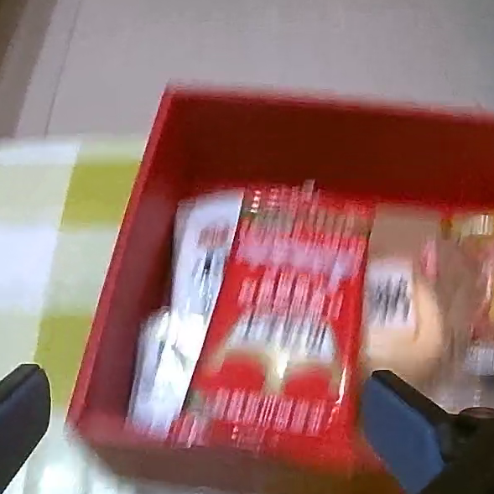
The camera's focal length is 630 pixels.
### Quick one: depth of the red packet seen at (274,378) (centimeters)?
about 21.2 centimeters

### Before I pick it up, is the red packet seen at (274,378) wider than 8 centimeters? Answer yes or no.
no

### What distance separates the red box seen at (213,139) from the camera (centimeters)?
about 33.2 centimeters

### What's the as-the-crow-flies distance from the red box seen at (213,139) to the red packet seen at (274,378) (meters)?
about 0.158 meters

